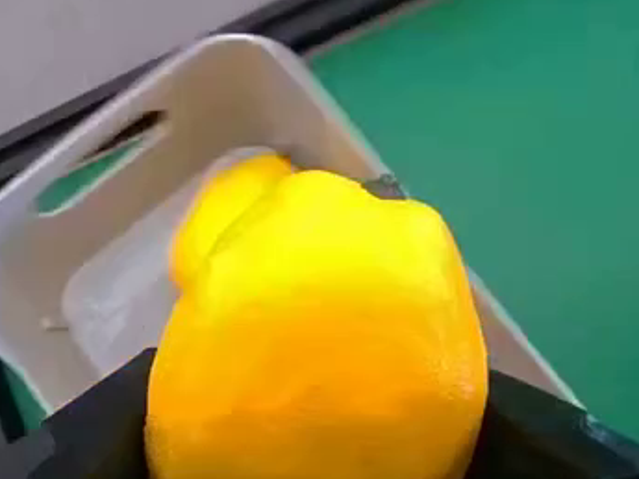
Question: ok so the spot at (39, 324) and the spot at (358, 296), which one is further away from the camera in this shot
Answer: spot at (39, 324)

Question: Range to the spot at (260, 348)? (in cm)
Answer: 7.4

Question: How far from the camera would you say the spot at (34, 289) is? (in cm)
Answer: 22.9

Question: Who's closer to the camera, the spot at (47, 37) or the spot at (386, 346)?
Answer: spot at (386, 346)

